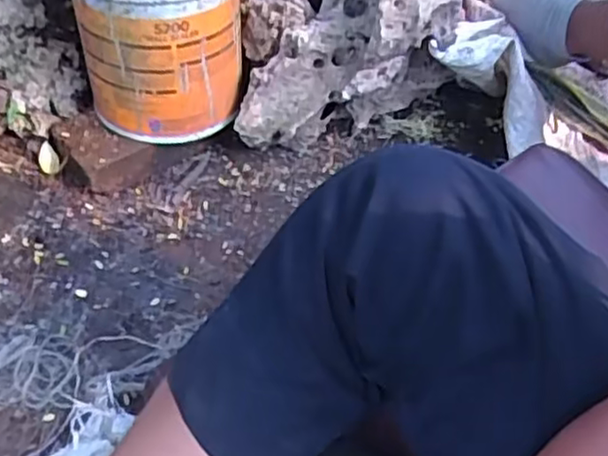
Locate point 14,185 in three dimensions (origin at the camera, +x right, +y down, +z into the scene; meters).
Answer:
(-0.316, -0.048, 0.772)

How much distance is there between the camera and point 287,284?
43.2 centimetres

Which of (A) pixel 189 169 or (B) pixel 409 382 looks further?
(A) pixel 189 169

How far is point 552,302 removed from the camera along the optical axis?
40.6 cm

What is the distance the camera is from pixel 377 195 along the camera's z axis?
41.5 centimetres

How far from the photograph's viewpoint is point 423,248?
0.405 meters

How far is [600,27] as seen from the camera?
0.839 m

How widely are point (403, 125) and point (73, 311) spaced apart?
0.444m

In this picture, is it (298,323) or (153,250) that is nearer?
(298,323)

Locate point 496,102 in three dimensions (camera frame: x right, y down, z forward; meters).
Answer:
(0.257, -0.167, 0.893)

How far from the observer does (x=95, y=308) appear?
0.696 metres

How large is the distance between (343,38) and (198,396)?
46.3cm

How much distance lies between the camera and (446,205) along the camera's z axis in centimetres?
41.0

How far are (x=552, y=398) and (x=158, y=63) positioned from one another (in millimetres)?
516

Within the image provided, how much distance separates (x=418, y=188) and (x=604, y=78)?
65.6 cm

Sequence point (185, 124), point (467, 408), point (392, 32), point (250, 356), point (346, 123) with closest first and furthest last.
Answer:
1. point (467, 408)
2. point (250, 356)
3. point (392, 32)
4. point (185, 124)
5. point (346, 123)

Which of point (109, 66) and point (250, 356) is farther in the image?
point (109, 66)

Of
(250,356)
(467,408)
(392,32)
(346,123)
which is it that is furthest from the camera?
(346,123)

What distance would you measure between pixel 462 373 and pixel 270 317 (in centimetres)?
12.3

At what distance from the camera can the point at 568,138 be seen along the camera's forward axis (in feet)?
2.778

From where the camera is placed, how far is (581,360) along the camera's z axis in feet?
1.314

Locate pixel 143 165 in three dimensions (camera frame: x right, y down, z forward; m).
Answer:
(-0.185, -0.073, 0.805)

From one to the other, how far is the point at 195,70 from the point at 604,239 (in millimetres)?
449
